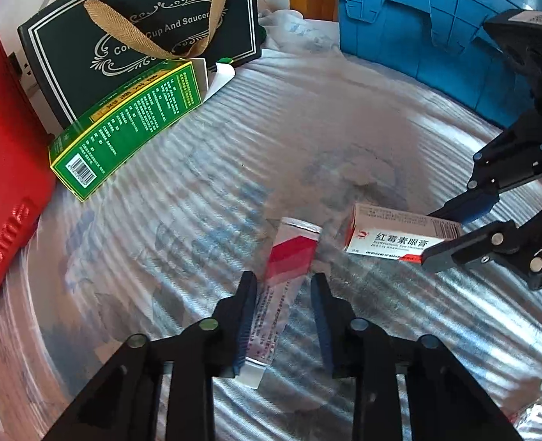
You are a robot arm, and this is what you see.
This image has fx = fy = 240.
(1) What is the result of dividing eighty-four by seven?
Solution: Eighty-four divided by seven equals twelve.
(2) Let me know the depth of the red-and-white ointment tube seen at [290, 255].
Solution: about 0.127 meters
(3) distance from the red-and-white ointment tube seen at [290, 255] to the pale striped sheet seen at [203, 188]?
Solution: about 0.080 meters
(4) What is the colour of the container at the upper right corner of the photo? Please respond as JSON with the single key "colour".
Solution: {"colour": "blue"}
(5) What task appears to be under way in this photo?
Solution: The robot appears to be handling a slender medicine tube and a small carton, possibly packing or unpacking them.
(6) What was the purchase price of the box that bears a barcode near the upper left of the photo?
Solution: The photo cannot show that.
